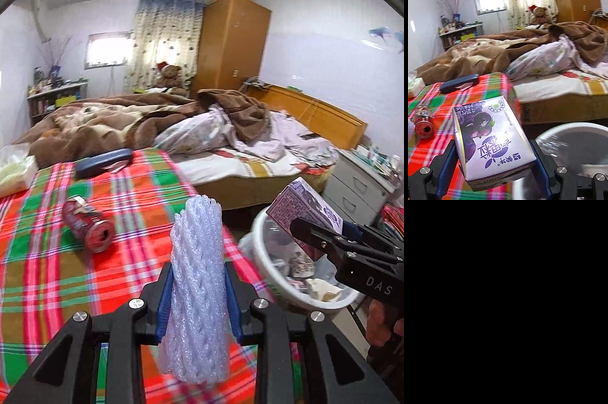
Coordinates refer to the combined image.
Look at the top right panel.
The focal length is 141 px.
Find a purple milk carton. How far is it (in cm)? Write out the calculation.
Position in the image: (492, 137)
Edge pixels: (457, 153), (522, 130)
Size in the image = √((522 - 457)² + (153 - 130)²) = 69 px
Actual size ≈ 5.0 cm
Distance = focal length · actual size / size in the image = 141 · 5.0 / 69 = 10.2 cm
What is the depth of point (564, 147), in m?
0.25
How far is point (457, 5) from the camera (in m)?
2.09
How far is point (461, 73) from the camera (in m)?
0.65
